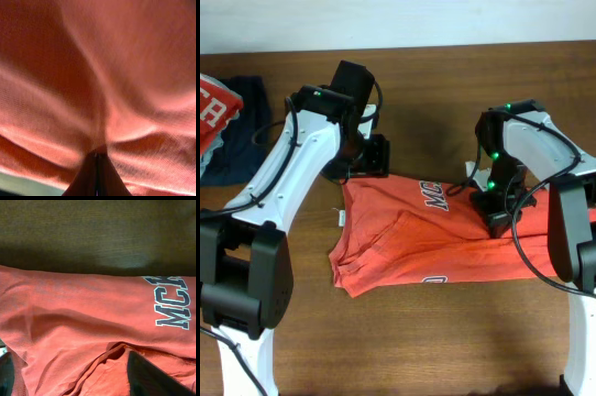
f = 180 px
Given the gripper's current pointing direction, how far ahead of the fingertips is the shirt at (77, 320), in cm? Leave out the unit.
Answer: 7
